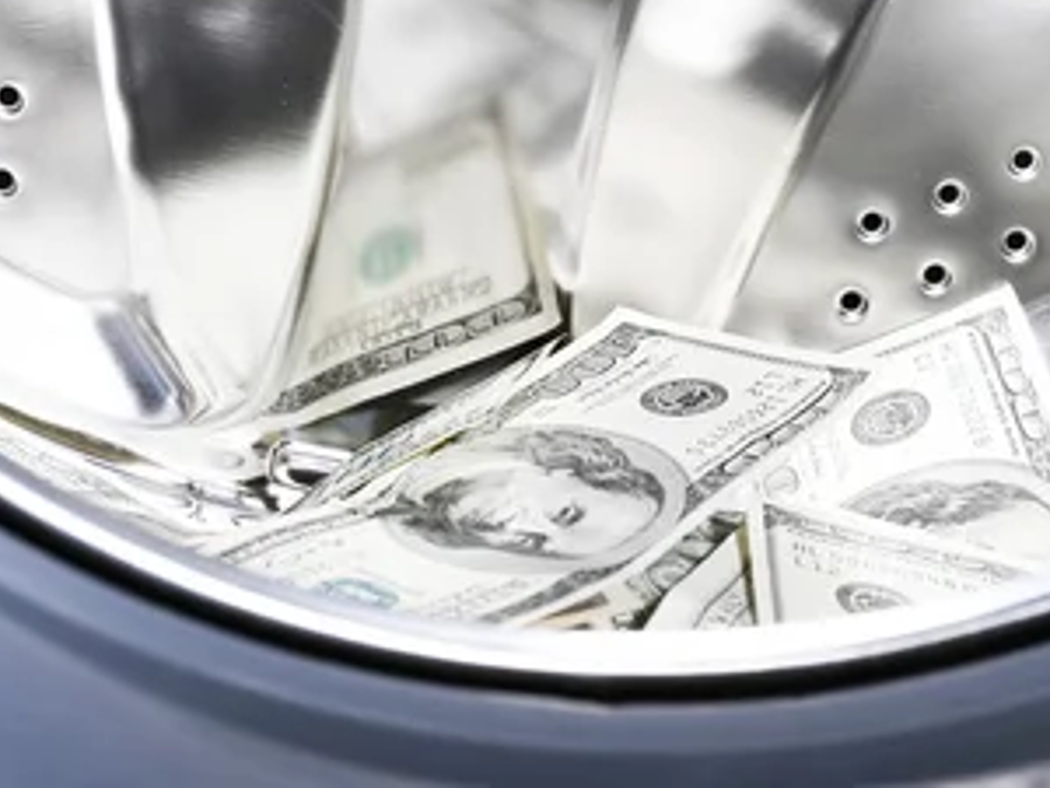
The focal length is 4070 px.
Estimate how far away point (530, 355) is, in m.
0.919
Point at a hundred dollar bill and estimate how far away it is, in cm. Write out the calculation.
Pixel: (565, 474)
Endpoints: (257, 572), (852, 362)
Apparent size = √((852 − 257)² + (572 − 362)²) = 631 px
True size ≈ 13.5 cm
Depth = focal length × true size / apparent size = 4070 × 13.5 / 631 = 87.1 cm
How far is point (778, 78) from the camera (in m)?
0.916
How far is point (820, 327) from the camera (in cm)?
91.7
